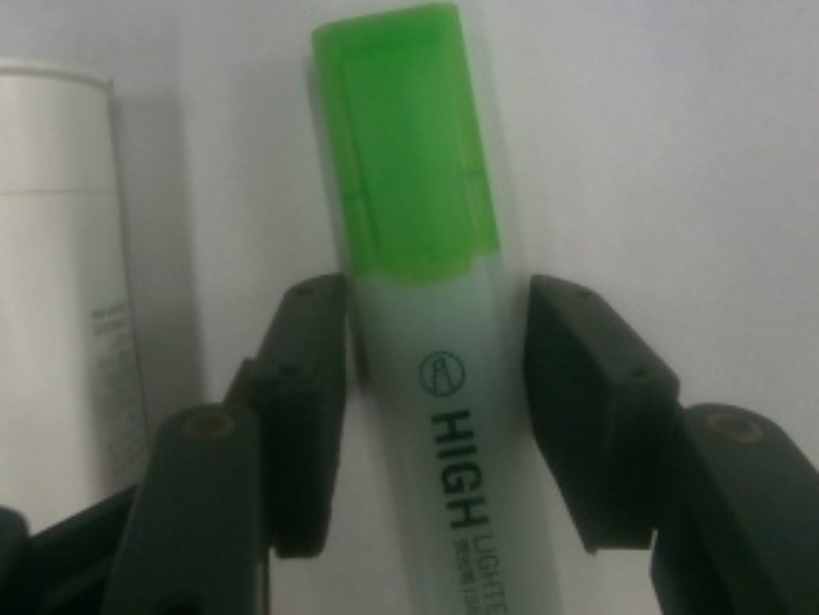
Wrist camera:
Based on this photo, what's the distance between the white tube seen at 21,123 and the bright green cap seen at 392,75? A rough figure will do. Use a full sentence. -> Going straight from the white tube seen at 21,123 to the bright green cap seen at 392,75 covers 2 inches.
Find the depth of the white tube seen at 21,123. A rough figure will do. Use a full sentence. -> The estimated depth of the white tube seen at 21,123 from the camera is 3 inches.
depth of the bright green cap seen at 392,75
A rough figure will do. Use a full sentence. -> Along the camera's viewing axis, the bright green cap seen at 392,75 is 4 inches out.
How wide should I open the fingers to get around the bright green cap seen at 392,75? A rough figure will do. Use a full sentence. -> The bright green cap seen at 392,75 is approximately 1 inch in width.
